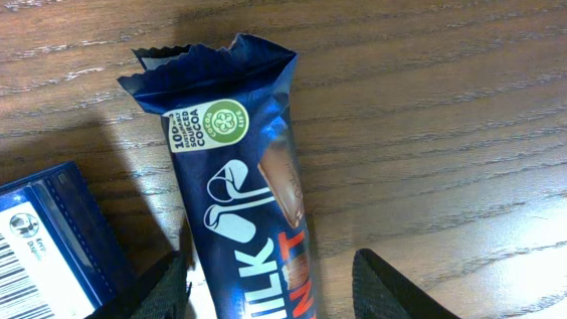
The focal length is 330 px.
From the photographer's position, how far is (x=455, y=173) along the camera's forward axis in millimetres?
104

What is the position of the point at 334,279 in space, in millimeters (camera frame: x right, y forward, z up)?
(16, 108, -39)

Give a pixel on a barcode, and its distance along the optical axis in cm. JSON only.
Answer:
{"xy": [16, 263], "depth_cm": 7.1}

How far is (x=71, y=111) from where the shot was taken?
0.083 m

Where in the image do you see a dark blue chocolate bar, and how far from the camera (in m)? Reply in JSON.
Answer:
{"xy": [238, 197], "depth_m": 0.075}

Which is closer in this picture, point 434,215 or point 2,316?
point 2,316

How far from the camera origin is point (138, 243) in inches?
3.73

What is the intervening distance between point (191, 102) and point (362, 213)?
0.063 m

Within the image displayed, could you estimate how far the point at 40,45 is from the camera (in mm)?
78

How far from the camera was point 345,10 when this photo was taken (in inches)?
3.39

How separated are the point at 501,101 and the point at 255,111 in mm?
77

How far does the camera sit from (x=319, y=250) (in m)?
0.105

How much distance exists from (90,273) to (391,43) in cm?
9.7

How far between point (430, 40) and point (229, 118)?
6.2cm

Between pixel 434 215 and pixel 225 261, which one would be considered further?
pixel 434 215

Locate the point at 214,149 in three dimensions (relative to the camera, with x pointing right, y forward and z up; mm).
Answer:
(-15, 72, 2)

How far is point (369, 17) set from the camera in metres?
0.088

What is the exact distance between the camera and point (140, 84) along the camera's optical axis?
0.223 ft
